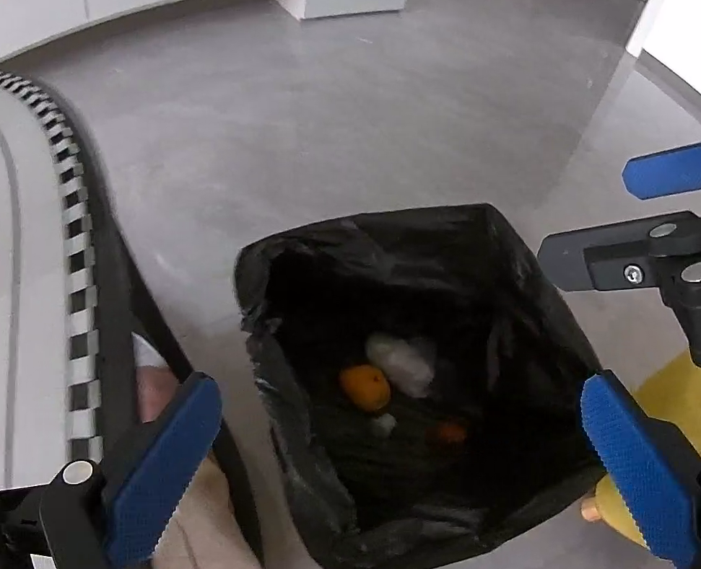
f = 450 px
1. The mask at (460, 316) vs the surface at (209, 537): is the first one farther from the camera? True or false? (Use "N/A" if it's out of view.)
N/A
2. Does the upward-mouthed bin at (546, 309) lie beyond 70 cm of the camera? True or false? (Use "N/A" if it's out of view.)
False
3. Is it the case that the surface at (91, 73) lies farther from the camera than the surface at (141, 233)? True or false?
True
